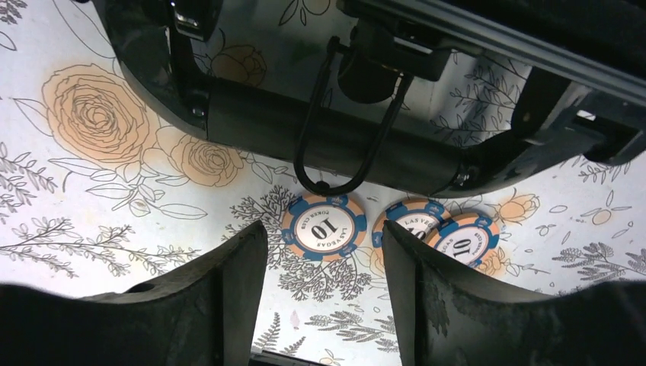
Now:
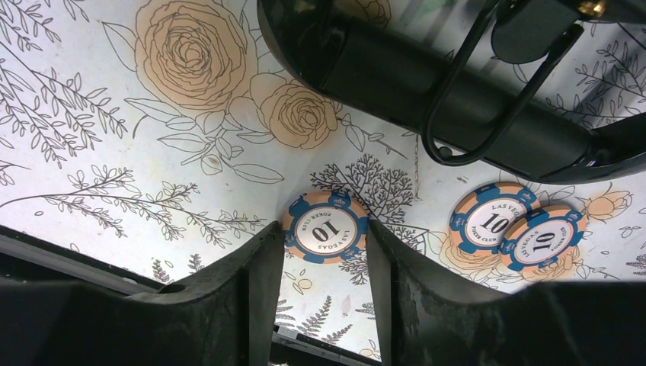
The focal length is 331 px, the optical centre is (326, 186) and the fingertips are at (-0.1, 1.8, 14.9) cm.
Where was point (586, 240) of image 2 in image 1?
[507, 241]
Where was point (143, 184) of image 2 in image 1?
[82, 230]
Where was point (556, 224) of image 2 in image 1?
[468, 231]
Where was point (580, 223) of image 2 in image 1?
[492, 227]
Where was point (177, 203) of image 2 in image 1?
[116, 243]
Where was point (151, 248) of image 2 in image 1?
[102, 284]
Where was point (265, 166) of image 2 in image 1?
[187, 204]
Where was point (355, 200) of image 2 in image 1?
[277, 226]
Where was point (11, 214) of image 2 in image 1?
out of view
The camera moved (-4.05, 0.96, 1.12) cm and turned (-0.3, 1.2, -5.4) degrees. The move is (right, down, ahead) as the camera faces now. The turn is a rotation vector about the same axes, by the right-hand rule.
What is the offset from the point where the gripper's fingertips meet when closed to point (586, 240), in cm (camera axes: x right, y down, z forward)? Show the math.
In image 1: (507, 241)
Lens distortion: small
Without the rotation = (507, 241) rotated by (0.3, -1.2, 5.4) degrees = (492, 255)
Parallax in x = 492 - 586 = -94 px
Pixels from centre = 492 - 326 = 166 px
Depth = (focal length * move right - pixels from centre * move ahead) / parallax = (331 * (-4.05) - 166 * 1.12) / (-94) = (-1340.55 - 185.92) / (-94) = -1526.47 / (-94) = 16.2 cm
Right of the camera: about 12.9 cm
Down from the camera: about 2.7 cm
From the fingertips = (right, down, depth) - fingertips = (12.9, 2.7, 16.2) - (-0.1, 1.8, 14.9) = (13.0, 0.9, 1.3) cm
Would the fingertips close on that exact spot? no
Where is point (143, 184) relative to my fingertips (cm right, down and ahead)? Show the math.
In image 1: (82, 230)
Lens distortion: small
Without the rotation = (82, 230) rotated by (0.3, -1.2, 5.4) degrees = (68, 205)
Parallax in x = 68 - 143 = -75 px
Pixels from centre = 68 - 326 = -258 px
Depth = (focal length * move right - pixels from centre * move ahead) / parallax = (331 * (-4.05) - (-258) * 1.12) / (-75) = (-1340.55 - (-288.96)) / (-75) = -1051.59 / (-75) = 14.0 cm
Right of the camera = (x - centre x) * depth / focal length = (143 - 326) * 14.0 / 331 = -7.7 cm
Down from the camera = (y - centre y) * depth / focal length = (184 - 186) * 14.0 / 331 = -0.1 cm
From the fingertips = (right, down, depth) - fingertips = (-7.7, -0.1, 14.0) - (-0.1, 1.8, 14.9) = (-7.6, -1.9, -0.9) cm
Would the fingertips close on that exact spot? no
